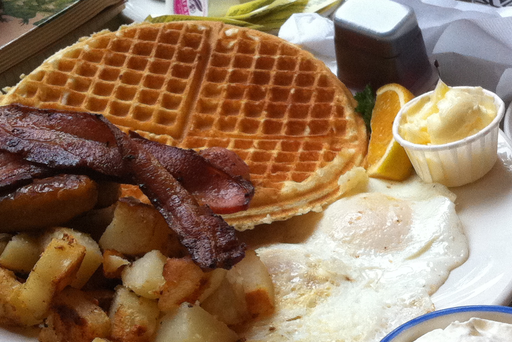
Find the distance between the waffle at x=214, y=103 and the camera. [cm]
About 61 cm from the camera.
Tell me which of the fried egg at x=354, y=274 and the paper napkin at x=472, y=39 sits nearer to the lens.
That would be the fried egg.
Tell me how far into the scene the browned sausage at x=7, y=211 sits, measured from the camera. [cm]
47 cm.
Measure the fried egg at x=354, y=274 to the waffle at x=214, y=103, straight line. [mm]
Roughly 173 mm in a straight line.
